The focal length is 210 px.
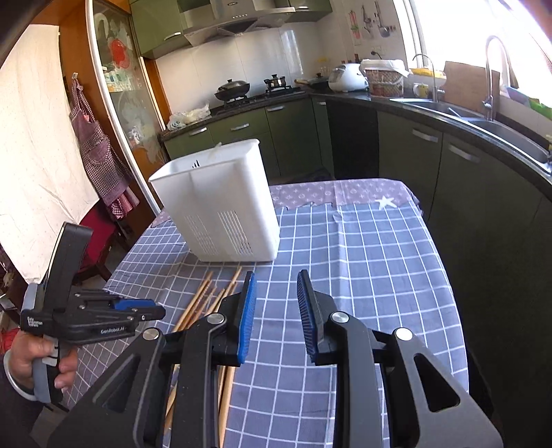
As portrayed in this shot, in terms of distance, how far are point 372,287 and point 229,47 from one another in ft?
7.53

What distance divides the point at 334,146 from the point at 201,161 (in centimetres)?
143.1

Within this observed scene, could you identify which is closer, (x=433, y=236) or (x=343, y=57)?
(x=433, y=236)

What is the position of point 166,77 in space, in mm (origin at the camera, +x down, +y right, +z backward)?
(-1507, -1080, -1524)

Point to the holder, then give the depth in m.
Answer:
[221,214], 0.248 m

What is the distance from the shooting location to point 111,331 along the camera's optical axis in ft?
0.42

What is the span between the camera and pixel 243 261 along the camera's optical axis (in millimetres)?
306

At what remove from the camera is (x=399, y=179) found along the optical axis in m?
0.84

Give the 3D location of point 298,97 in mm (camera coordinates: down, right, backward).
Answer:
(-1056, 193, -1482)

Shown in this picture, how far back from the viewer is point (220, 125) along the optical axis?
4.967ft

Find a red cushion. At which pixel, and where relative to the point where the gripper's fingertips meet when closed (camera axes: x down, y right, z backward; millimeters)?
[100, 238], offset (35, -1150, -929)

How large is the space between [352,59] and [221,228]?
195.1cm

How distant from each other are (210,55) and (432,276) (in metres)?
2.32

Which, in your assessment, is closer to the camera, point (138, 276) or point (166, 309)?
point (166, 309)

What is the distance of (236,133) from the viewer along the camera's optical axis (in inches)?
62.28

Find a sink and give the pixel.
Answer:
(480, 120)

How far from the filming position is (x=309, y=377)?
166 millimetres

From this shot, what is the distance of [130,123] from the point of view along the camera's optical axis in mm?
1040

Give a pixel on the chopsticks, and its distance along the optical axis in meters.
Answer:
(207,300), 0.264 meters

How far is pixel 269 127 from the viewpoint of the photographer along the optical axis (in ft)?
5.26

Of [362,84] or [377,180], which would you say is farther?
[362,84]
